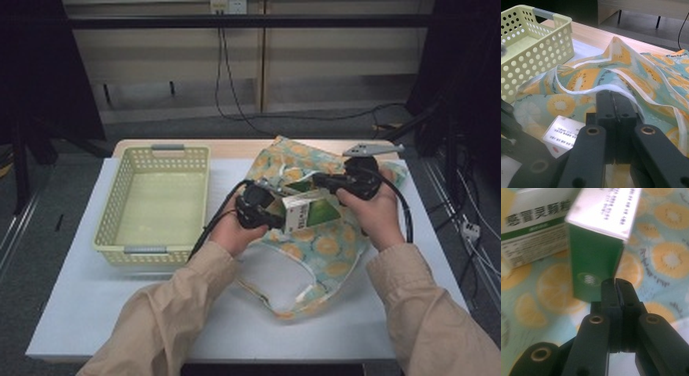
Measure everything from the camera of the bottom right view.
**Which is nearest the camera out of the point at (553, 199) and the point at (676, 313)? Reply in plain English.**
Of the point at (553, 199) and the point at (676, 313), the one in front from the camera's view is the point at (553, 199).

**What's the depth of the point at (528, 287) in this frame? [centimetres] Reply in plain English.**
The point at (528, 287) appears at a camera distance of 15.1 centimeters.

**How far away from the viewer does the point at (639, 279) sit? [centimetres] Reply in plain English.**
The distance between the lens and the point at (639, 279) is 16.8 centimeters.

